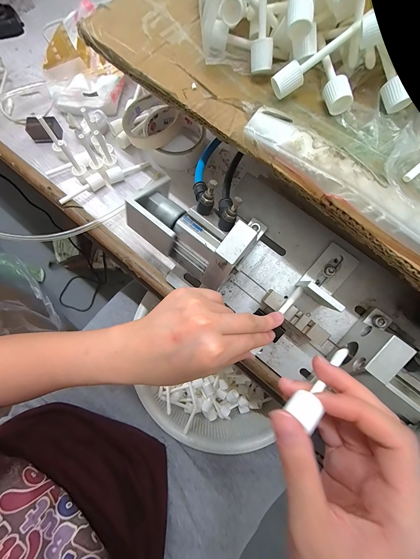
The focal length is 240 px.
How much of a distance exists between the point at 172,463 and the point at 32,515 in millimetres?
214

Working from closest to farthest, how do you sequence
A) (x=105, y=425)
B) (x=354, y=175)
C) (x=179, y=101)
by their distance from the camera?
(x=354, y=175) < (x=179, y=101) < (x=105, y=425)

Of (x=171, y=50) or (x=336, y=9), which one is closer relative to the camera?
(x=336, y=9)

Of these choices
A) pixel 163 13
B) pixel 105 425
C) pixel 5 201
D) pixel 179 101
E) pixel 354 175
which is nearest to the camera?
pixel 354 175

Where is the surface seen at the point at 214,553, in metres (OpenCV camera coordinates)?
(0.007, 0.386, 0.335)

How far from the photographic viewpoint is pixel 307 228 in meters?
0.265

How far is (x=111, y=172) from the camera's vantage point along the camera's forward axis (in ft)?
1.084

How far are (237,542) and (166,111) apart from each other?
2.137ft

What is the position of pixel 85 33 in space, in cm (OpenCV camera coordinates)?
(-12.2, -24.1, 23.4)

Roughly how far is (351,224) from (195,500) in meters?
0.423

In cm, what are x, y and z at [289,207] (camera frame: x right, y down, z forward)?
(9.0, -8.2, 27.1)

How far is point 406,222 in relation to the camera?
168 mm

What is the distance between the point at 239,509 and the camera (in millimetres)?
362

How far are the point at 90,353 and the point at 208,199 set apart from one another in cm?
16.6

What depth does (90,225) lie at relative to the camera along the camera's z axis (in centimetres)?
31.1

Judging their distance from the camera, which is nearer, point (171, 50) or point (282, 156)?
point (282, 156)

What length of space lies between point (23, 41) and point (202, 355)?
0.617m

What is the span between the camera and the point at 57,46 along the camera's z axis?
332 mm

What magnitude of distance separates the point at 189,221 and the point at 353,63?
0.191 metres

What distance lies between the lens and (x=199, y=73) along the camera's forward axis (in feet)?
0.728

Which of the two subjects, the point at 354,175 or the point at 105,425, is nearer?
the point at 354,175

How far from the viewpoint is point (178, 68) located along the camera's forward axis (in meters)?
0.221

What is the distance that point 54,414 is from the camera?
1.113ft
